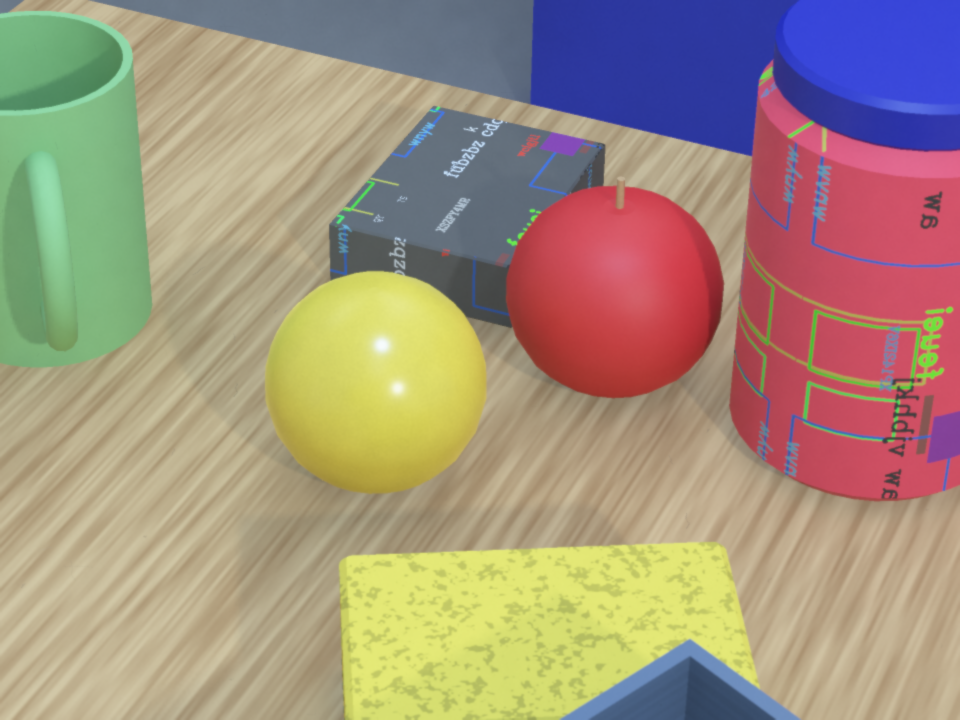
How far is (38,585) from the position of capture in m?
0.700

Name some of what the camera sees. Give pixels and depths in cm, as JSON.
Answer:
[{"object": "box", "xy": [460, 205], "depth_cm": 82.3}]

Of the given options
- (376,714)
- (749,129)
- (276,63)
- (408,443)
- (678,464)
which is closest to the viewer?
(376,714)

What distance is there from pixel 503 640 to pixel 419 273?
0.213 metres

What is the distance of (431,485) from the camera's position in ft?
2.427

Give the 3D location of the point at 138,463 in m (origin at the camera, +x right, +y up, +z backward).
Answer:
(-0.105, -0.032, -0.746)

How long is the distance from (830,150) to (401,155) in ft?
0.719

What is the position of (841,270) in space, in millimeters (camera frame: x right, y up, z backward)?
(103, 25, -686)

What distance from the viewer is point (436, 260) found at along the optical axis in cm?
80.4

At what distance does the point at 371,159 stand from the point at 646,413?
180 mm

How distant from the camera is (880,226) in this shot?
2.209 ft

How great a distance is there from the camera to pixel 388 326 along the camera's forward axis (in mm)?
697

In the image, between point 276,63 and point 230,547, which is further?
point 276,63

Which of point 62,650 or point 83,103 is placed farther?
point 83,103

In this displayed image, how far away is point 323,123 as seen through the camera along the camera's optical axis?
0.916 meters

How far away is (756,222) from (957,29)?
0.261 feet

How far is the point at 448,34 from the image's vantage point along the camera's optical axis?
2.783 metres

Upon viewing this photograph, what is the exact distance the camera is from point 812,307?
2.292 feet
